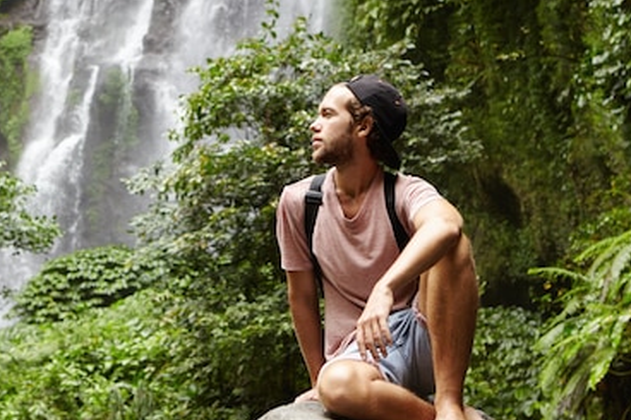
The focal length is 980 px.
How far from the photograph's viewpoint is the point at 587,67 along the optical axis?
24.5 feet

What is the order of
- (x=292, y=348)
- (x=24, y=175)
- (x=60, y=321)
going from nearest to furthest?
1. (x=292, y=348)
2. (x=60, y=321)
3. (x=24, y=175)

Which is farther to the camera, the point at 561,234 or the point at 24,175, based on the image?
the point at 24,175

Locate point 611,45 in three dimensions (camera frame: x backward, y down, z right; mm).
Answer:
(-7162, -1179, 2108)

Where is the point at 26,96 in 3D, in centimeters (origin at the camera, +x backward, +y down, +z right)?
(-2093, -245, -627)

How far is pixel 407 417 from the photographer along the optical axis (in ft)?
10.6

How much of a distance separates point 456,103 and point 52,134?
1220 cm

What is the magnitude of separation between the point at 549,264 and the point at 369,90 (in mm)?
5786

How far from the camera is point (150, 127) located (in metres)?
19.0

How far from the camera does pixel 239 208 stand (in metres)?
7.97

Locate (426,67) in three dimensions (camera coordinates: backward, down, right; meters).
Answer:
(-10.30, -1.48, 1.15)

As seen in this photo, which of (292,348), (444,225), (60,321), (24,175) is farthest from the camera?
(24,175)

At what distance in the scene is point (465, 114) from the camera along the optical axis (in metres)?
9.48

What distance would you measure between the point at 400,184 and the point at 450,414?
2.58 ft

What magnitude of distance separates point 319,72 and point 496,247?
260cm

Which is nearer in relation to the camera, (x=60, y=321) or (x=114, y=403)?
(x=114, y=403)

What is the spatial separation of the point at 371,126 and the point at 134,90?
53.3 ft

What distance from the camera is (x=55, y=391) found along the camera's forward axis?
9.97 meters

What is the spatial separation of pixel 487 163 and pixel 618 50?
2557 mm

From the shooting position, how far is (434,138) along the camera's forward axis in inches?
322

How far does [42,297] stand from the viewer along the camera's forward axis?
15.3 meters

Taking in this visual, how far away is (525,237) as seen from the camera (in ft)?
30.2

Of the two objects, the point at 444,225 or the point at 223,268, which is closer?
the point at 444,225
